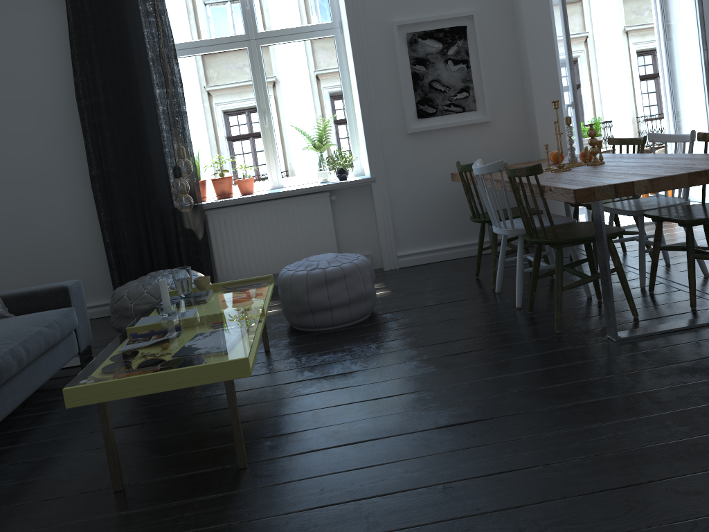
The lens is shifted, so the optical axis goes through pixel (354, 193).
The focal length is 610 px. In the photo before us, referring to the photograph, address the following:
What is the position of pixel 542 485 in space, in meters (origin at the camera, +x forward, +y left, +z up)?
(1.74, -0.54, -0.83)

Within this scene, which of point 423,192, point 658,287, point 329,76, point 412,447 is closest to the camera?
point 412,447

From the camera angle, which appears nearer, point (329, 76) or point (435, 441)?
point (435, 441)

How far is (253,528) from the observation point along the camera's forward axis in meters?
1.74

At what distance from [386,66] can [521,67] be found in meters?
1.09

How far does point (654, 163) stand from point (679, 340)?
3.25 feet

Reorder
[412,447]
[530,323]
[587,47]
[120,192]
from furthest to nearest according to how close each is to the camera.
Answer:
[587,47] → [120,192] → [530,323] → [412,447]

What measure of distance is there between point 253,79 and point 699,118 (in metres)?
12.6

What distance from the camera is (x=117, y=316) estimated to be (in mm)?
3935

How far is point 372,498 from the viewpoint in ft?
5.90

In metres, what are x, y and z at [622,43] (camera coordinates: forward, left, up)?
(13.44, -5.92, 3.31)

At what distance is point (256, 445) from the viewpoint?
2.24 metres

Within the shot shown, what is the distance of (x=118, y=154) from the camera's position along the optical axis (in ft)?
15.1

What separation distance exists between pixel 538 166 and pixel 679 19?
15.1 metres

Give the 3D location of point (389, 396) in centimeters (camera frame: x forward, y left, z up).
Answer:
(251, -14, -84)

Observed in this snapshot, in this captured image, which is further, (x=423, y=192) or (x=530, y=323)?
(x=423, y=192)

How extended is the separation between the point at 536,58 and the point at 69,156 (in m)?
3.71

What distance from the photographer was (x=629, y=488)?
167 centimetres

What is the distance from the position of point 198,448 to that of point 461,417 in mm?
990

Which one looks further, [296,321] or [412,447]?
[296,321]

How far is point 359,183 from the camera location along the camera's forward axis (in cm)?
489

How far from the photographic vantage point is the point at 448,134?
16.2 feet

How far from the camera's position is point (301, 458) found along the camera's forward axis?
2.10 meters
